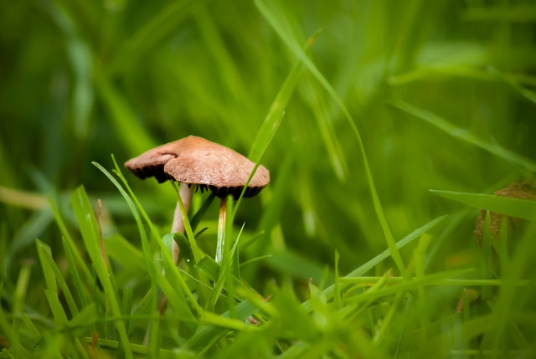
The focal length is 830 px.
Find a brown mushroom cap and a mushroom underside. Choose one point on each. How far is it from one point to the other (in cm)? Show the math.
Brown mushroom cap: pixel (200, 167), depth: about 17.2 cm
Mushroom underside: pixel (198, 187), depth: about 18.9 cm
Difference in the image plane: about 0.4 cm
Depth difference = 18.9 - 17.2 = 1.7 cm
Distance = sqrt(difference in the image plane^2 + depth difference^2) = sqrt(0.4^2 + 1.7^2) = 1.7 cm
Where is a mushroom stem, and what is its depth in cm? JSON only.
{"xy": [178, 216], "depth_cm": 18.8}
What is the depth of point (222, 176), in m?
0.172
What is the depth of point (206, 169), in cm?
17.2
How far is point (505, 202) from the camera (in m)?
0.173
